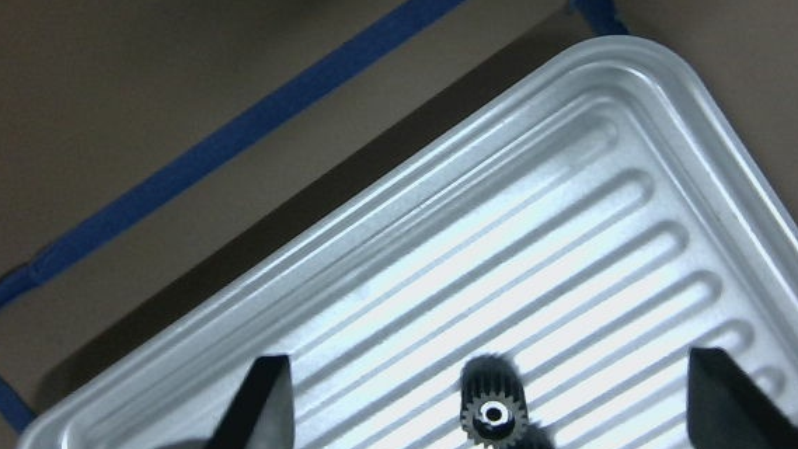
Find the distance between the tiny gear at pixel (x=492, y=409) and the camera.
Approx. 0.215m
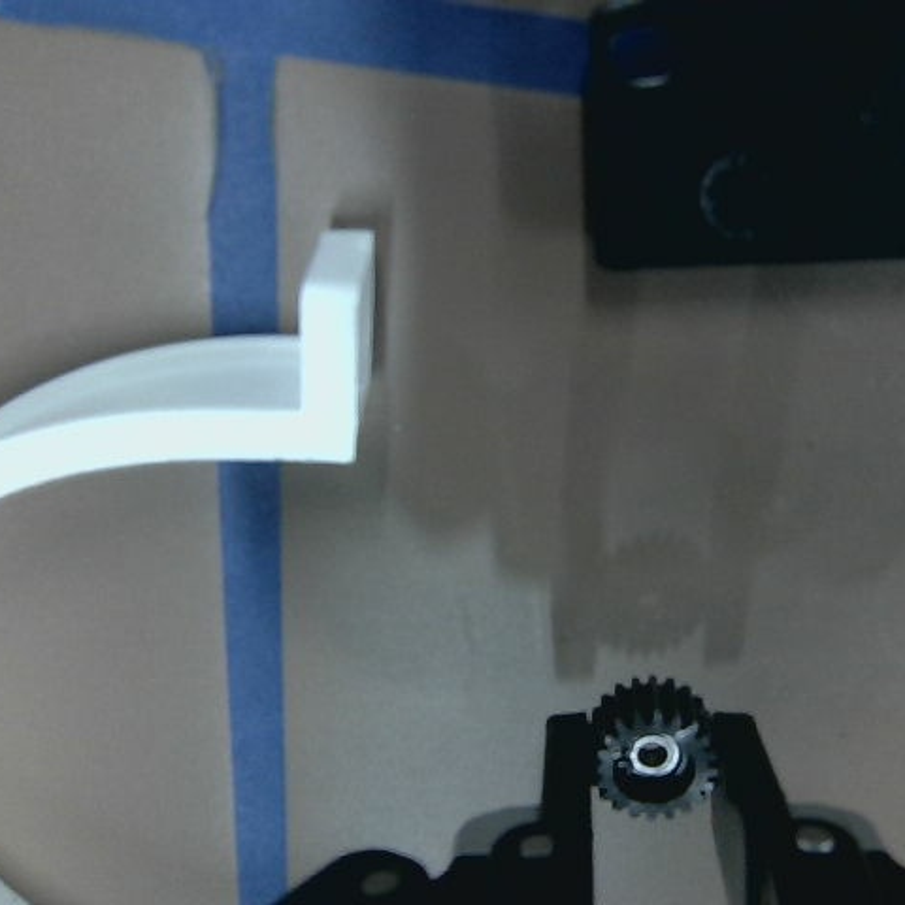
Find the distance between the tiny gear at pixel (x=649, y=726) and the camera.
Approx. 0.149m
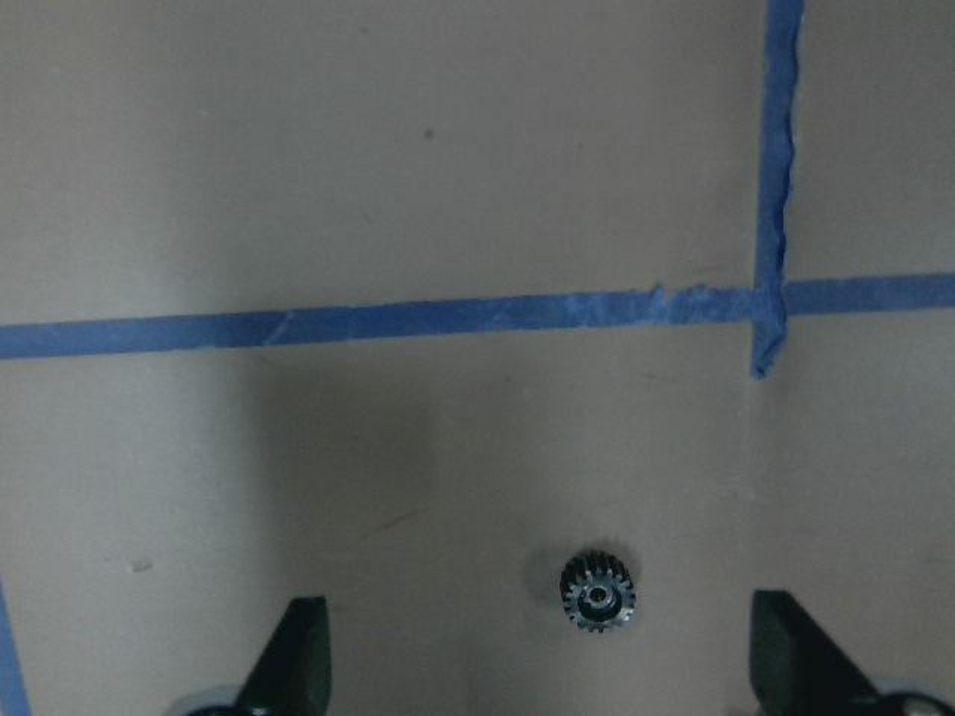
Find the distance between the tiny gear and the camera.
Approx. 0.210m
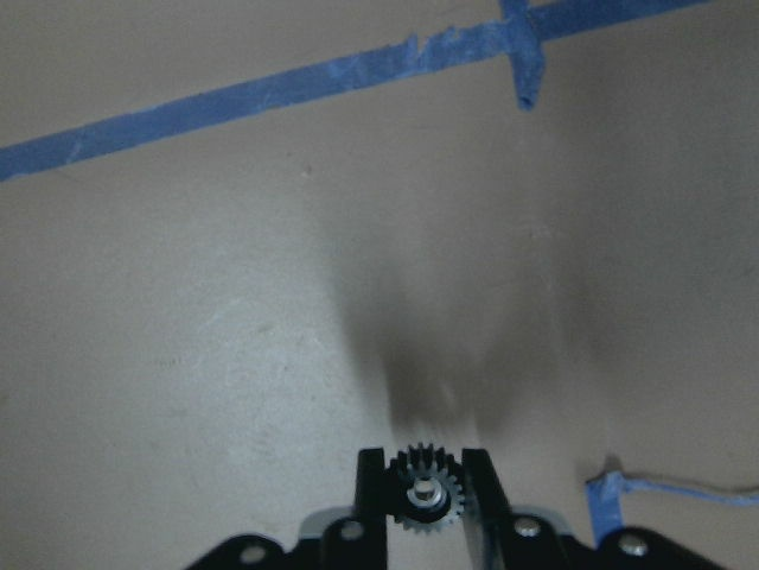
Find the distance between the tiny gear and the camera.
Approx. 0.148m
